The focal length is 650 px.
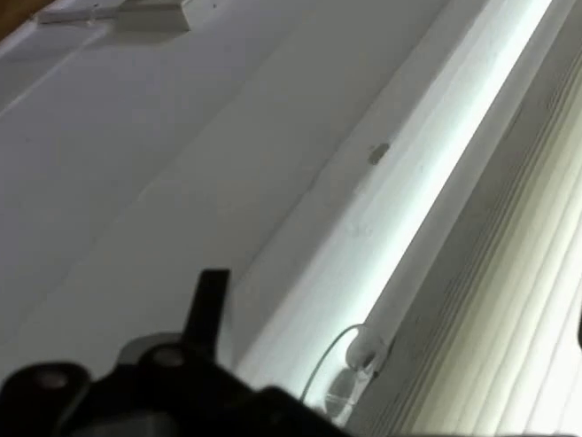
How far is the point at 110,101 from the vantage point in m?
0.676

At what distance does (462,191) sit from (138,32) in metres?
0.619

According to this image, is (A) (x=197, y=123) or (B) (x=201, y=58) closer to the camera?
(A) (x=197, y=123)

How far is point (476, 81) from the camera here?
0.993 ft

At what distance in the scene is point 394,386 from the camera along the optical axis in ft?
0.703

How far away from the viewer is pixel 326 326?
0.226 metres

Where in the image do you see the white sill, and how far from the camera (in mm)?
(407, 180), 263 mm

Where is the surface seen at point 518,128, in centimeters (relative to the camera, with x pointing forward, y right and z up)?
(29.7, 10.3, 4.1)

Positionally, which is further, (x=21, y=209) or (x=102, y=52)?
(x=102, y=52)

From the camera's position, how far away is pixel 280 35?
0.668m

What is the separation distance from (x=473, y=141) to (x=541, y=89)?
0.193 ft

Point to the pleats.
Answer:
[557,251]

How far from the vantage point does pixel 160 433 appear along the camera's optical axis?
11.3 centimetres

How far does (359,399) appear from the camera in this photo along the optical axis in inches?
8.30

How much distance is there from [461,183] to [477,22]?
101 millimetres

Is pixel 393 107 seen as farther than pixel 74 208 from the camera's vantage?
No

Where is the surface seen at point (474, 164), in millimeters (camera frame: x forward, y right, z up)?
(278, 78, 23)

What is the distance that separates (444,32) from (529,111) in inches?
2.29

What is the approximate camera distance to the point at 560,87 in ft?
1.052
